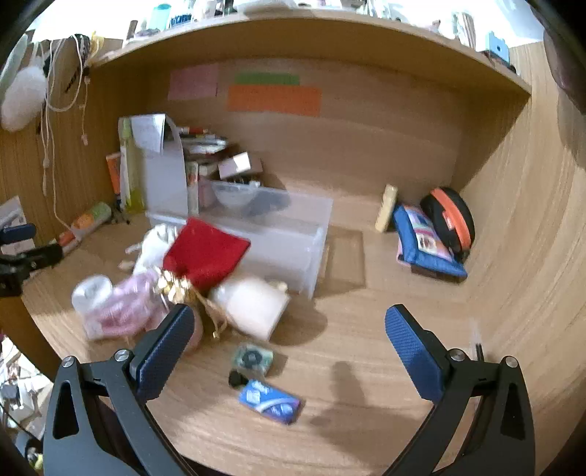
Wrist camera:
**Question:** please estimate depth for pixel (164, 230)
[m]
**Answer:** Along the camera's viewing axis, pixel (164, 230) is 0.256 m out.

**Question:** please estimate depth for pixel (235, 132)
[m]
**Answer:** Along the camera's viewing axis, pixel (235, 132) is 0.459 m out.

**Question:** please estimate depth for pixel (141, 309)
[m]
**Answer:** Along the camera's viewing axis, pixel (141, 309) is 0.165 m out.

